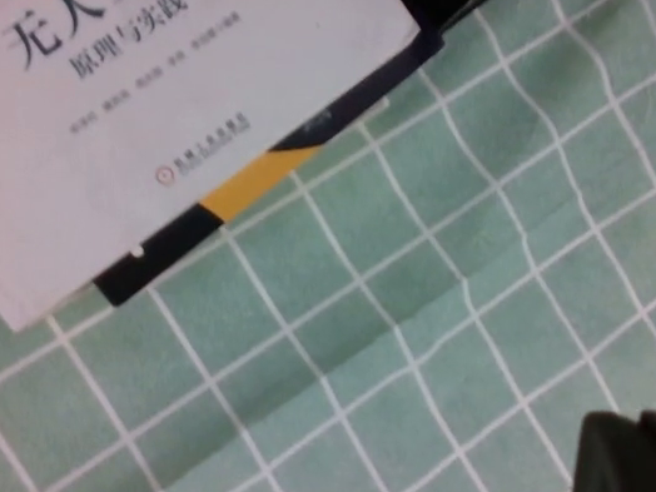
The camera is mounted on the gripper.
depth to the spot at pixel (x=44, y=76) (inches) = 10.6
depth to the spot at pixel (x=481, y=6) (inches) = 14.5
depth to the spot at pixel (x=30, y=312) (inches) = 10.4
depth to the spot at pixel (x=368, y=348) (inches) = 13.2
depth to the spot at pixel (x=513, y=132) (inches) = 14.4
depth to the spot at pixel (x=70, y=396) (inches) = 12.1
